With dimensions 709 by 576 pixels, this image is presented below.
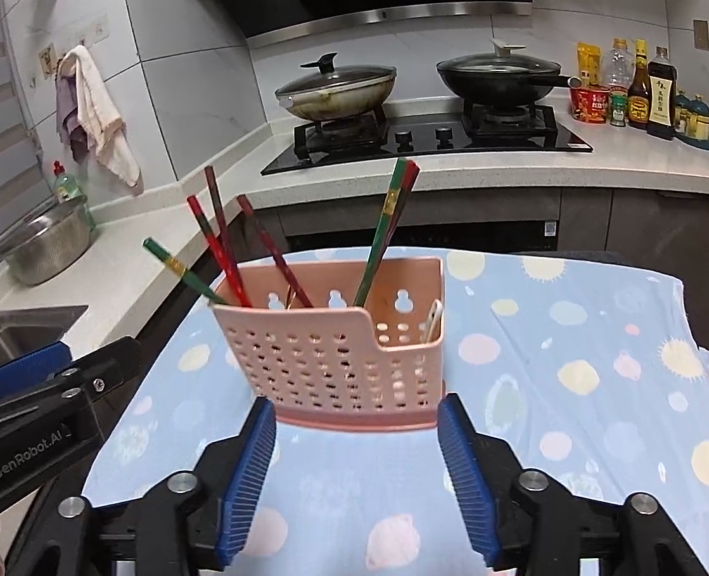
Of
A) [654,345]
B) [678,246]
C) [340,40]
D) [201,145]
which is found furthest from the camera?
[340,40]

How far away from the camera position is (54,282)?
25.90 inches

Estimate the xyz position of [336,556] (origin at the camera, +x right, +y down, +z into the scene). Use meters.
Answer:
(-0.014, 0.204, 0.250)

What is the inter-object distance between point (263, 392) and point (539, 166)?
0.627 metres

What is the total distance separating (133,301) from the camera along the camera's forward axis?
1.664 ft

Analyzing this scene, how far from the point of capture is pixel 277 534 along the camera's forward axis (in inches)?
10.65

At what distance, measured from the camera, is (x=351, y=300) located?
13.43 inches

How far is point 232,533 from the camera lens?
6.5 cm

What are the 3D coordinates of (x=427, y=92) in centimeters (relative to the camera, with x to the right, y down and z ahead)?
(23.3, -62.9, 113.7)

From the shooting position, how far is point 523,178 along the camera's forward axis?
2.221 feet

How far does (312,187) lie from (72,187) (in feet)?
2.167

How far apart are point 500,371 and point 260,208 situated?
61.3 cm

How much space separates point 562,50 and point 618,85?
0.210 m

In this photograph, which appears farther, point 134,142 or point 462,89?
point 462,89

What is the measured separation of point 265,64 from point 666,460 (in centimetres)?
141.0

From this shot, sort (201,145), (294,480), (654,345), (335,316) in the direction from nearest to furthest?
(335,316), (294,480), (654,345), (201,145)

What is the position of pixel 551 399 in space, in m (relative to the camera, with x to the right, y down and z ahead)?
(0.188, 0.104, 0.331)

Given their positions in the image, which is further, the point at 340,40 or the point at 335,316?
the point at 340,40

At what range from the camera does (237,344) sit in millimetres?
323

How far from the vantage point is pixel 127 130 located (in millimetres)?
744

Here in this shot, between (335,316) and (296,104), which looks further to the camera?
(296,104)

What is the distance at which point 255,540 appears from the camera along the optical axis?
0.267 meters

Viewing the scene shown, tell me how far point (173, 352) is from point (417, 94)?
106.8 cm
